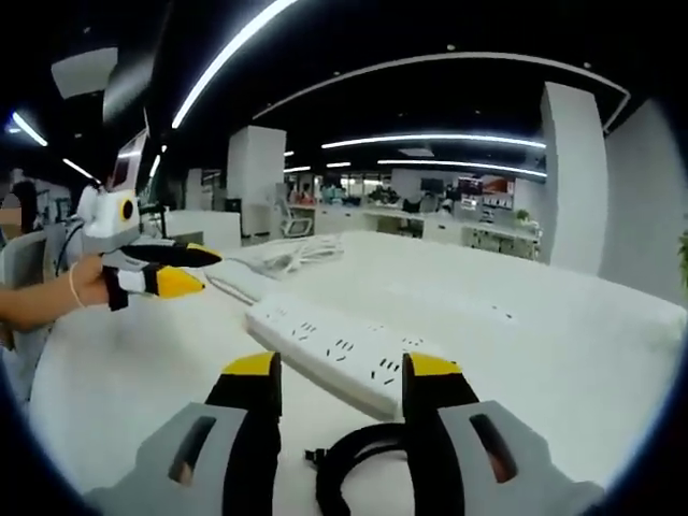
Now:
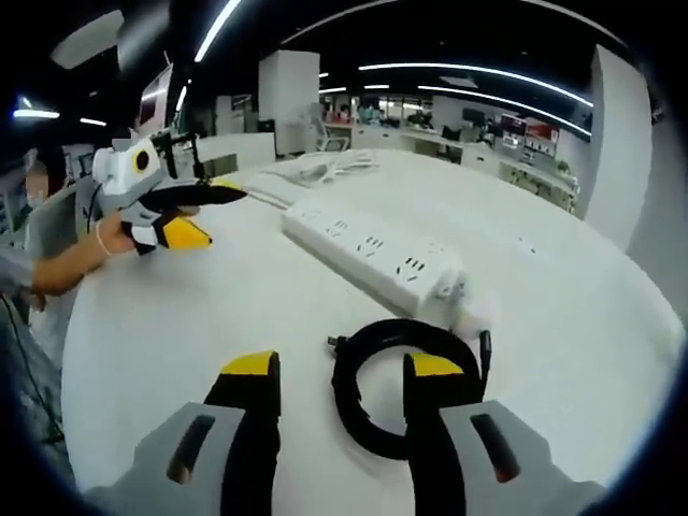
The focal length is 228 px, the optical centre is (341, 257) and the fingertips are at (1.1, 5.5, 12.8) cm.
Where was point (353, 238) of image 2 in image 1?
[321, 341]
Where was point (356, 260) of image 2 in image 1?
[327, 365]
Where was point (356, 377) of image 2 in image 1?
[341, 492]
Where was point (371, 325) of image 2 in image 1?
[350, 434]
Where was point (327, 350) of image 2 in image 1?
[306, 465]
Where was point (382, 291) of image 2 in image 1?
[358, 397]
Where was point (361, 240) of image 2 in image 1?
[330, 343]
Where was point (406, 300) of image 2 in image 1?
[385, 405]
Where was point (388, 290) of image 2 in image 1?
[364, 396]
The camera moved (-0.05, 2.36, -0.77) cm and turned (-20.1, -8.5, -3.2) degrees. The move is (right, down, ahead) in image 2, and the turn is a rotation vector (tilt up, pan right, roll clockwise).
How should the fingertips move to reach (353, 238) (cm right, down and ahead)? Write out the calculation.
Match in image 1: (321, 341)
Lens distortion: too large to triangulate
Estimated depth ≈ 22.5 cm
Right of the camera = (x − centre x) × depth ÷ focal length = (353 − 341) × 22.5 ÷ 228 = 1.2 cm
Down from the camera = (y − centre y) × depth ÷ focal length = (238 − 257) × 22.5 ÷ 228 = -1.9 cm
Offset = (right, down, depth) − fingertips = (1.2, -1.9, 22.5) − (1.1, 5.5, 12.8) = (0.1, -7.4, 9.7) cm
Is that point where the fingertips would close? no
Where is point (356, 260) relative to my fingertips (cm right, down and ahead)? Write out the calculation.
Match in image 1: (327, 365)
Lens distortion: too large to triangulate
Estimated depth ≈ 20.7 cm
Right of the camera = (x − centre x) × depth ÷ focal length = (356 − 341) × 20.7 ÷ 228 = 1.4 cm
Down from the camera = (y − centre y) × depth ÷ focal length = (260 − 257) × 20.7 ÷ 228 = 0.3 cm
Offset = (right, down, depth) − fingertips = (1.4, 0.3, 20.7) − (1.1, 5.5, 12.8) = (0.3, -5.2, 7.9) cm
Is that point where the fingertips would close? no
